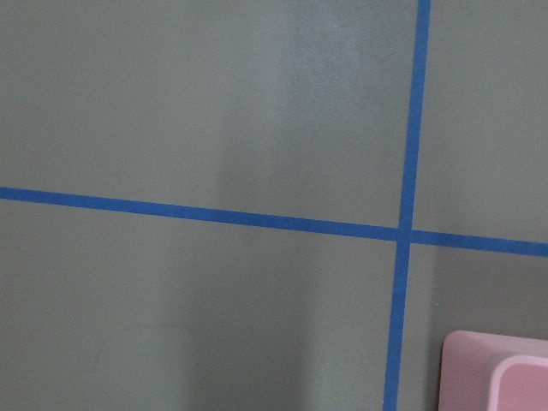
Q: What is the distance between the camera and the point at (80,186)? In centimetres, please. Leave out the unit.
A: 33.0
Q: Taking depth into account, what's the distance between the point at (80,186) and the point at (482,25)? In centimetres, please. Leave out the unit.
A: 34.9
Q: Give me the range from the camera to the point at (222,315). In centimetres, please. Leave out the unit.
A: 31.0
Q: I want to know how far the point at (205,396) is from the camera. In centimetres, please. Leave out the unit.
A: 30.6
